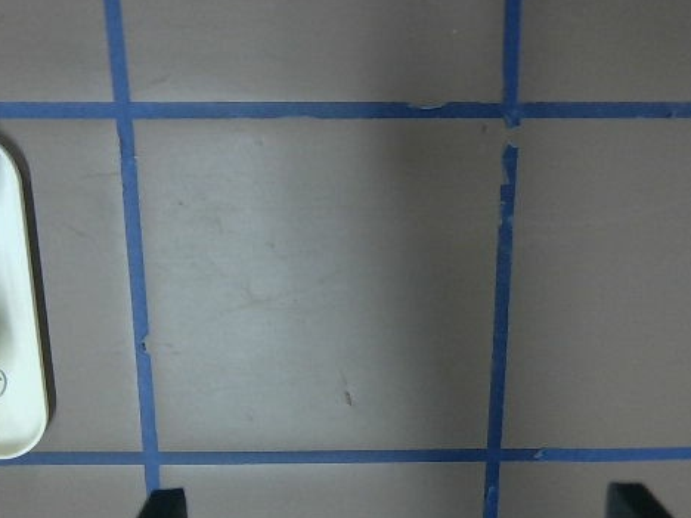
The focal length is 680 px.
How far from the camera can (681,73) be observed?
16.61 inches

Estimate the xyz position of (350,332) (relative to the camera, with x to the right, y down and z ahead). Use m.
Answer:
(0.003, 0.050, 0.459)

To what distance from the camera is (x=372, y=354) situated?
464 mm

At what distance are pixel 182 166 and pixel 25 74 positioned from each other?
0.106 meters

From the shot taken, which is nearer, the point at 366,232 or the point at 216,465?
the point at 366,232

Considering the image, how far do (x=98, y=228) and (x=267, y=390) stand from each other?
15.5cm

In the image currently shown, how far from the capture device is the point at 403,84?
418 millimetres

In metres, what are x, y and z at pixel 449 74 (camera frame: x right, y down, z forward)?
(0.063, -0.112, 0.417)

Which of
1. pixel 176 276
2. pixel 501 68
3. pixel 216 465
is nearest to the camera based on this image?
pixel 501 68

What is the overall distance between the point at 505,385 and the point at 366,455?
0.109 m

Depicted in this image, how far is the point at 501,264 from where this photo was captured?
0.450 metres

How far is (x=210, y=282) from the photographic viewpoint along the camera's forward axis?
0.447 meters

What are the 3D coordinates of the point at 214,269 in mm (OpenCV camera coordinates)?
(-85, 7, 445)

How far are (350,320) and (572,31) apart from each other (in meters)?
0.227

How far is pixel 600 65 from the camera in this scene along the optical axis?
0.419m

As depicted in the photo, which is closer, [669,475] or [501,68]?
[501,68]

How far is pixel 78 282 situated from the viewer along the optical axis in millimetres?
444

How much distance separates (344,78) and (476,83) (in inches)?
3.17

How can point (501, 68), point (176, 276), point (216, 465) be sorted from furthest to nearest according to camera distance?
point (216, 465) > point (176, 276) > point (501, 68)

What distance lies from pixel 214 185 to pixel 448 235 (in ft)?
0.500

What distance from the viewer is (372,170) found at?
1.415ft

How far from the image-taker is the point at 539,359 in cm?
46.9

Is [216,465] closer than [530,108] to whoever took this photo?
No
